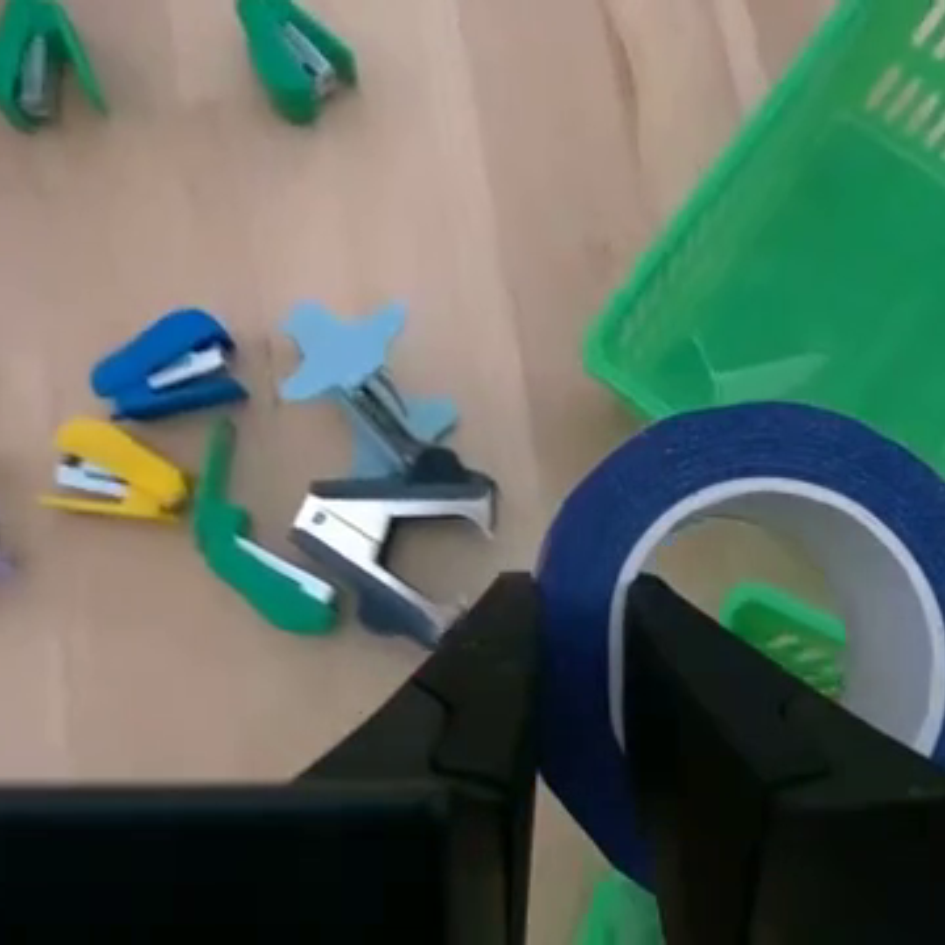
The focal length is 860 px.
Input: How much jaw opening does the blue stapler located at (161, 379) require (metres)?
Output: 0.026 m
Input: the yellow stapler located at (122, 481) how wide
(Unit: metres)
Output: 0.021 m
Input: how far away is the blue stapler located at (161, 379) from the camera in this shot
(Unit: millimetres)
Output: 238 mm
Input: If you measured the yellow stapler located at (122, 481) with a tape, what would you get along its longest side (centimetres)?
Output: 3.5 cm
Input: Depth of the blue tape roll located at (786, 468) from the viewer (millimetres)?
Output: 113 mm
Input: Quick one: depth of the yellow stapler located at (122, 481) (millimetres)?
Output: 230 mm
